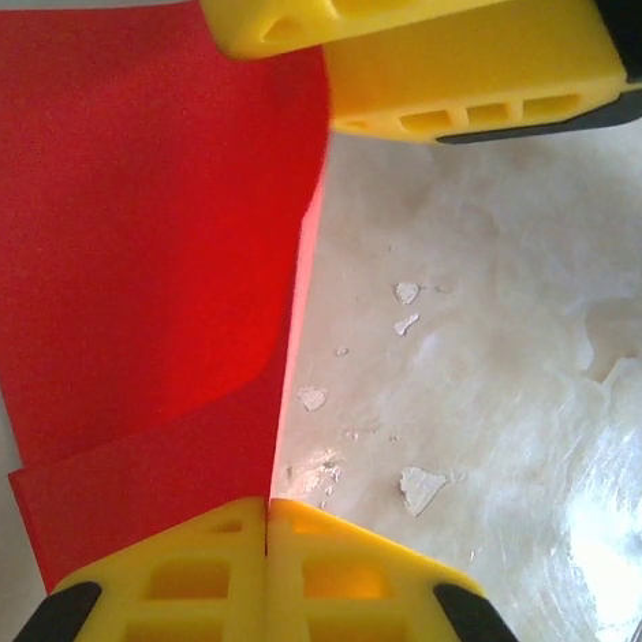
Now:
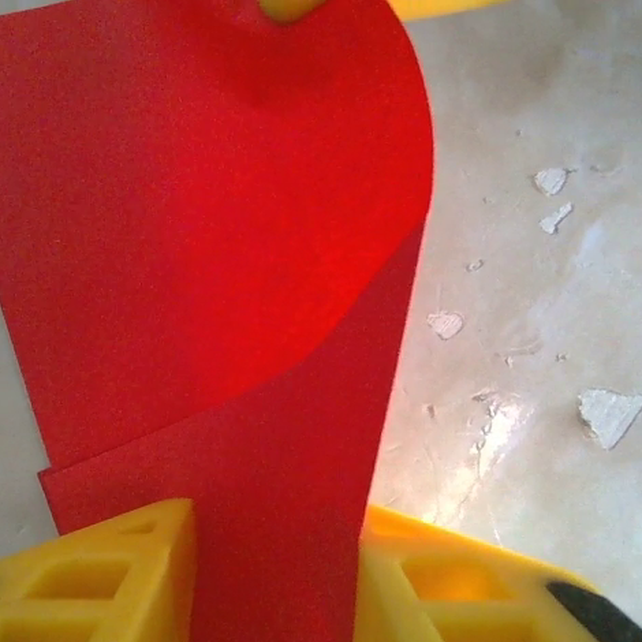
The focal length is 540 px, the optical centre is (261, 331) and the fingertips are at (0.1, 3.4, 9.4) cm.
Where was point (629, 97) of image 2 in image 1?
[468, 238]
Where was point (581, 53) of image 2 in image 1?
[442, 196]
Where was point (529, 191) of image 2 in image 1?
[390, 298]
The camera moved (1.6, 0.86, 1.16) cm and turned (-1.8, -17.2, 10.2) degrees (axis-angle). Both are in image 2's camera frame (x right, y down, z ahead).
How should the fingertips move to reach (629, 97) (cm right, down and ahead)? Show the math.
Same point in image 1: (468, 238)
Lens distortion: small
With the camera's turn undone = (468, 238) rotated by (1.8, 17.2, -10.2) degrees = (660, 144)
Parallax in y = 144 − 97 = 47 px
Pixels from centre = 144 − 331 = -187 px
Depth = (focal length × move down − pixels from centre × move ahead) / parallax = (540 × 0.86 − (-187) × 1.16) / 47 = (464.4 − (-216.92)) / 47 = 681.32 / 47 = 14.5 cm
Right of the camera ≈ 10.0 cm
Down from the camera ≈ -6.4 cm
Offset = (right, down, depth) − fingertips = (10.0, -6.4, 14.5) − (0.1, 3.4, 9.4) = (9.9, -9.8, 5.1) cm
Between the fingers? no
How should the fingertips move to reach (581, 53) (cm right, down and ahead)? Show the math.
Same point in image 1: (442, 196)
Lens distortion: small
With the camera's turn undone = (442, 196) rotated by (1.8, 17.2, -10.2) degrees = (616, 103)
Parallax in y = 103 − 53 = 50 px
Pixels from centre = 103 − 331 = -228 px
Depth = (focal length × move down − pixels from centre × move ahead) / parallax = (540 × 0.86 − (-228) × 1.16) / 50 = (464.4 − (-264.48)) / 50 = 728.88 / 50 = 14.6 cm
Right of the camera ≈ 8.8 cm
Down from the camera ≈ -7.6 cm
Offset = (right, down, depth) − fingertips = (8.8, -7.6, 14.6) − (0.1, 3.4, 9.4) = (8.7, -11.0, 5.2) cm
Between the fingers? no
